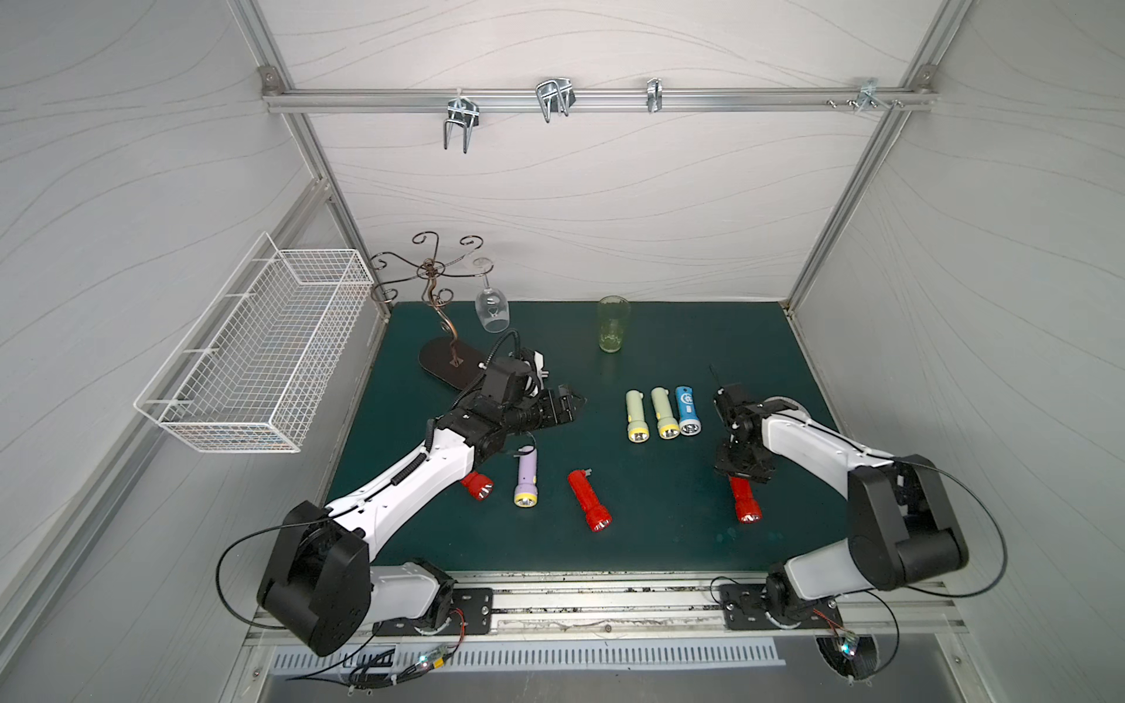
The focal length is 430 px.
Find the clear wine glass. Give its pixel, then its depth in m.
(493, 304), 0.915 m
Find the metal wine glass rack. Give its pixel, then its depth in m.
(430, 270), 0.859 m
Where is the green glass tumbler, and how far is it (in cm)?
(614, 315), 108.0 cm
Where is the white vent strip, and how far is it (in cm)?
(620, 655), 71.4 cm
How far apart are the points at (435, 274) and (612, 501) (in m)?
0.579
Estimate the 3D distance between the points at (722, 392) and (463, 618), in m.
0.604
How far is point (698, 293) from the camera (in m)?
1.254
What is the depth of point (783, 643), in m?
0.725
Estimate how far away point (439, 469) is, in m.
0.526
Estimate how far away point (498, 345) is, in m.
0.655
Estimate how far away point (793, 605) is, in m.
0.657
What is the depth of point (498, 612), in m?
0.762
